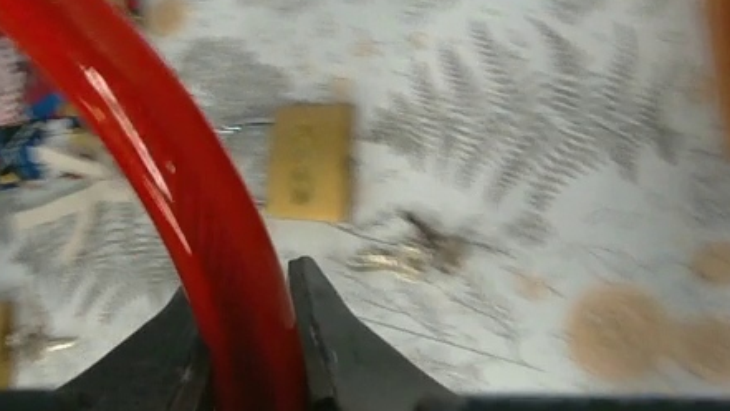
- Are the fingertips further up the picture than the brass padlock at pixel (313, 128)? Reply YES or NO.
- NO.
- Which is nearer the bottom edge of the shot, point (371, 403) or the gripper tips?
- Point (371, 403).
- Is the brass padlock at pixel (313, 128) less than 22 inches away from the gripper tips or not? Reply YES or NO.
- YES.
